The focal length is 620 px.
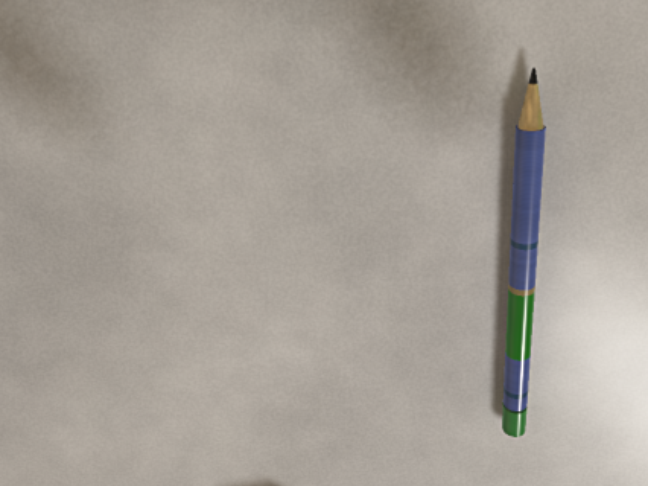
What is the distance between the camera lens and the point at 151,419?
206mm

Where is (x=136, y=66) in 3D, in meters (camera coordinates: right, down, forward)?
(-0.045, -0.043, 0.150)

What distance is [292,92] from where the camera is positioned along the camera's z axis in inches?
5.94

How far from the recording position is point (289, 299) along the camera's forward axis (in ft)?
0.594

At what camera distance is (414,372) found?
0.192 metres

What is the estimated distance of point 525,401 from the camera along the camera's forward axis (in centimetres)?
18.7

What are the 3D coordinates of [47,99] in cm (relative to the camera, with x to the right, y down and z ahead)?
(-6.8, -3.6, 15.5)

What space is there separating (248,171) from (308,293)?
1.58 inches

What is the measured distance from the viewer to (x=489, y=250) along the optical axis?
0.558 feet

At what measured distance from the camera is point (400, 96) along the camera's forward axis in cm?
15.0

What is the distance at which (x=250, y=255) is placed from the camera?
174 millimetres

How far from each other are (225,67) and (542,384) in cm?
13.1
